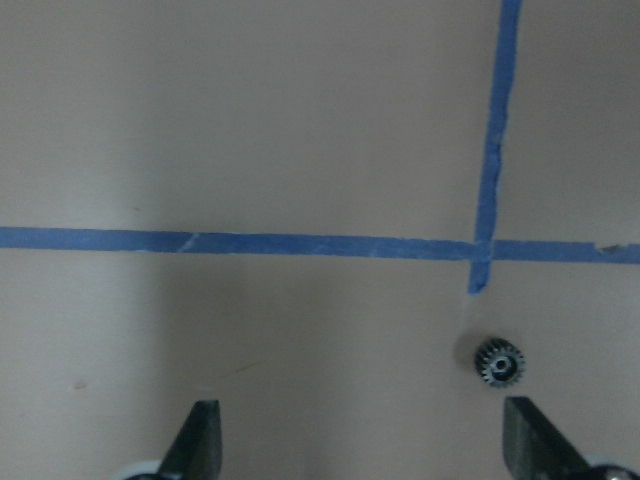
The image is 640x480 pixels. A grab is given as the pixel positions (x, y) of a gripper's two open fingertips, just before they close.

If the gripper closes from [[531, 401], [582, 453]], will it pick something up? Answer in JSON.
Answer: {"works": false, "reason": "misses"}

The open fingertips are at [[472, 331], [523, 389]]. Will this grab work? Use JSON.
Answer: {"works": true}

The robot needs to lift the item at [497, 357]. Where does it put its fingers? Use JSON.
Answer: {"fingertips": [[463, 391], [530, 331]]}

